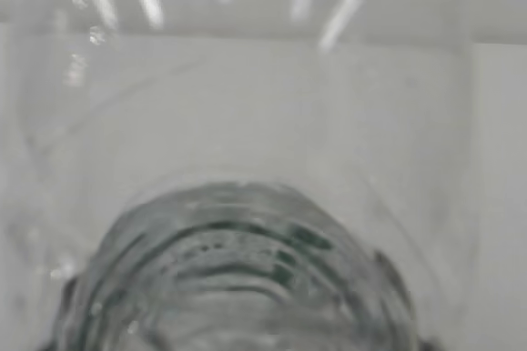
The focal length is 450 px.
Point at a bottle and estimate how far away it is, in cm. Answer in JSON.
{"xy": [172, 140], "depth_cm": 27.3}
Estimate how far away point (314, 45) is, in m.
0.363
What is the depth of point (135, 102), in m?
0.306
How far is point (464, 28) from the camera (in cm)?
37.0
